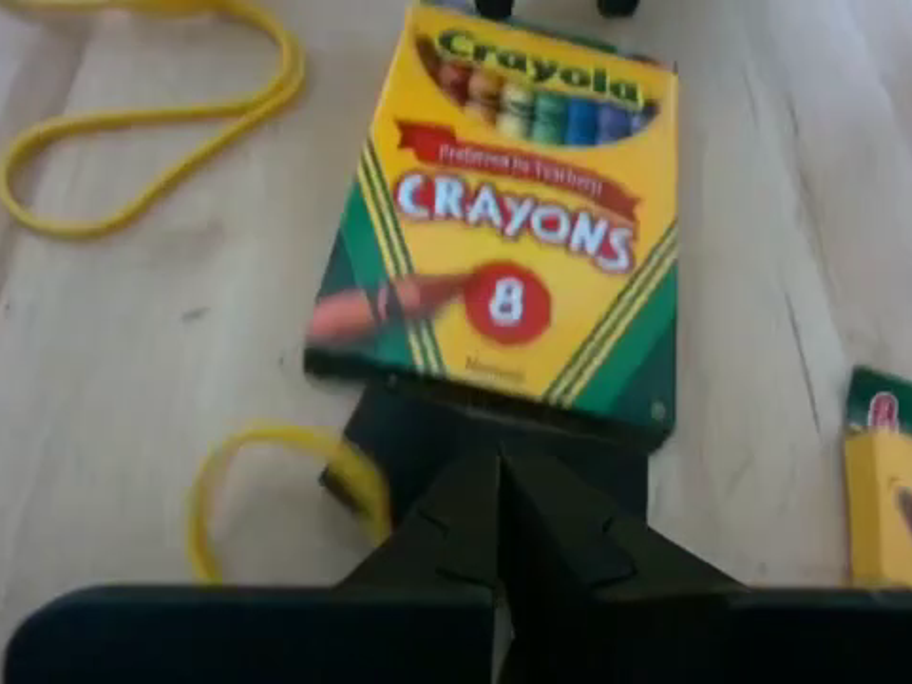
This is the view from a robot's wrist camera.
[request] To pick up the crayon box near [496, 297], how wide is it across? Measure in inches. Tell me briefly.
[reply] The crayon box near [496, 297] is approximately 2.7 in in width.
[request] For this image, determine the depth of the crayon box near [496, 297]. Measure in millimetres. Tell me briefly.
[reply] In camera coordinates, the crayon box near [496, 297] has a depth of 118 mm.
